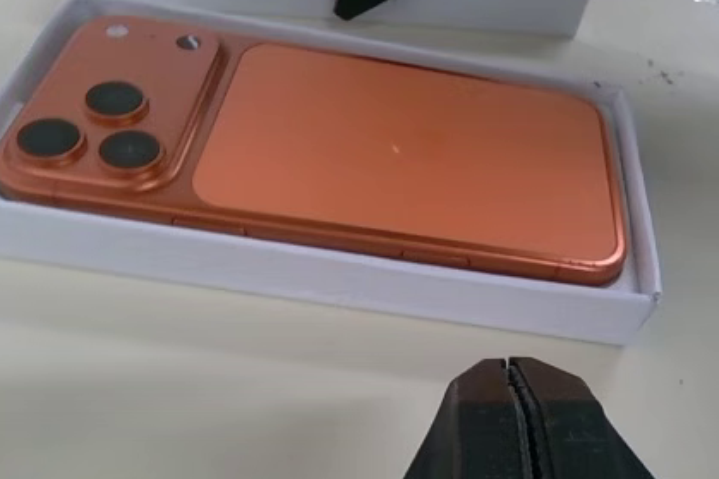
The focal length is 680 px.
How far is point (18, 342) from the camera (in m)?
0.16
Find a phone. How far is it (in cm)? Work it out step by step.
Location: (179, 124)
Edges: (29, 101), (621, 193)
Size in pixels = √((621 − 29)² + (193 − 101)²) = 599 px
True size ≈ 15.5 cm
Depth = focal length × true size ÷ size in pixels = 680 × 15.5 ÷ 599 = 17.6 cm
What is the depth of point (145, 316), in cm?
16.7
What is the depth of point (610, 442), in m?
0.07
